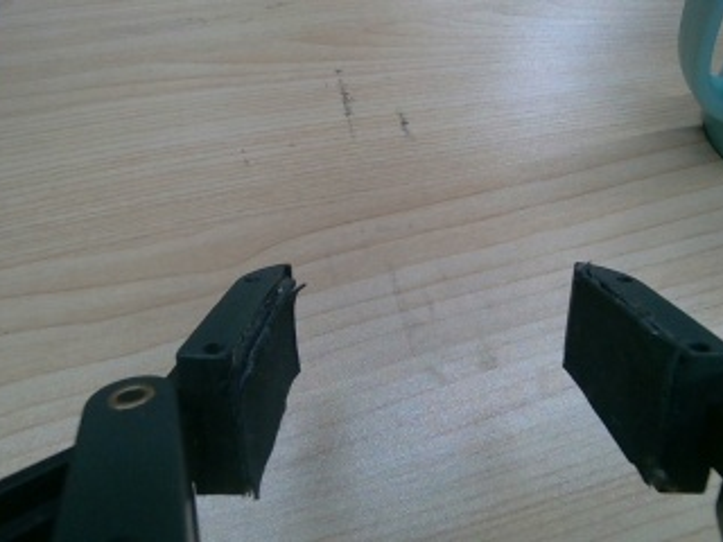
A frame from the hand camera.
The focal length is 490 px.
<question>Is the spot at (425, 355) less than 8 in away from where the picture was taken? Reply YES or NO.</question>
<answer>YES.</answer>
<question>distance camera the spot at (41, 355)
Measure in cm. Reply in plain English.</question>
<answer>The distance from the camera to the spot at (41, 355) is 15.4 cm.</answer>
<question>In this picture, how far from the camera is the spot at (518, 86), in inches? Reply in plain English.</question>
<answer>The camera is separated from the spot at (518, 86) by 8.2 in.</answer>
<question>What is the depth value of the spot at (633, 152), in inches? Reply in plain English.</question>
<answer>In camera coordinates, the spot at (633, 152) has a depth of 7.4 in.</answer>
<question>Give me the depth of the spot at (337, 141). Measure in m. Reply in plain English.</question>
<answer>Looking through the camera, the spot at (337, 141) is about 0.195 m away.</answer>
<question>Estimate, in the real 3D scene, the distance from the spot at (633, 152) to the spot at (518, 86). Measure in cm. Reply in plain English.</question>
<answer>The 3D distance between the spot at (633, 152) and the spot at (518, 86) comes to 5.5 cm.</answer>
